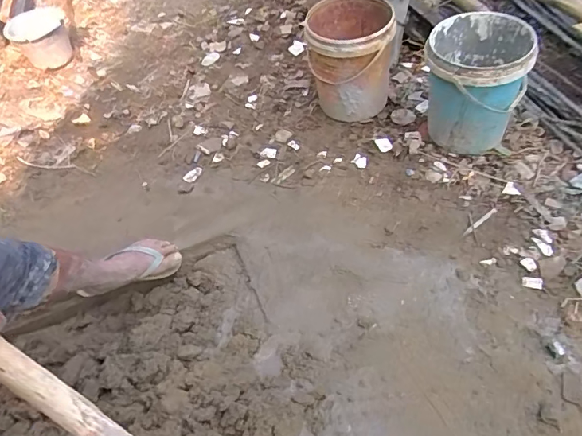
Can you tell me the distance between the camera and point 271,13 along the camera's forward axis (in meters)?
2.29

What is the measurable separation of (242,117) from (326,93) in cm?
35.3

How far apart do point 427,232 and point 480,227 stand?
158 millimetres

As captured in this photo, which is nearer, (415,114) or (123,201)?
(123,201)

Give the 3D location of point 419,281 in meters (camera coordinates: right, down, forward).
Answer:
(0.357, 0.175, 1.247)

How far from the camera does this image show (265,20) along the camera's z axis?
2283 millimetres

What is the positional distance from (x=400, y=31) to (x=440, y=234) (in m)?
1.00

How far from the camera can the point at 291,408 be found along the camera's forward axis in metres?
0.90

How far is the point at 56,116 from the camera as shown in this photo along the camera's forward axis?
190.8 centimetres

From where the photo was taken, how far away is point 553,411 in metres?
0.99

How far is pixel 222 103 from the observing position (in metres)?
1.85

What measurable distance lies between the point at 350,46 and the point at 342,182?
444 mm

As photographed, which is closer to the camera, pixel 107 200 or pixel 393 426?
pixel 393 426

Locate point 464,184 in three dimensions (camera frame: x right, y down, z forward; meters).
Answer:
(0.559, -0.107, 1.439)

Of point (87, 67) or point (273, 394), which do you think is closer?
point (273, 394)

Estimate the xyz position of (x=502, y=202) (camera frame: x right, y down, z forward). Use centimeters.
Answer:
(65.7, -4.9, 138.5)

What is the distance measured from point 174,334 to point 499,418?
750 mm

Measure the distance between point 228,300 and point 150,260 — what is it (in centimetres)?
22.3

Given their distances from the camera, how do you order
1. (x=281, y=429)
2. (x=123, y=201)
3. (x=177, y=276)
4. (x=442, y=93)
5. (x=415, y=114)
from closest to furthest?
(x=281, y=429), (x=177, y=276), (x=442, y=93), (x=123, y=201), (x=415, y=114)

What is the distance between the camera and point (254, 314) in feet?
3.58

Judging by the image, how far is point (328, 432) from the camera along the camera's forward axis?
89.1 cm

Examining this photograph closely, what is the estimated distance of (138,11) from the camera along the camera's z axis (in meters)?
2.53

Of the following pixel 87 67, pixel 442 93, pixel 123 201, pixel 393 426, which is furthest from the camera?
pixel 87 67
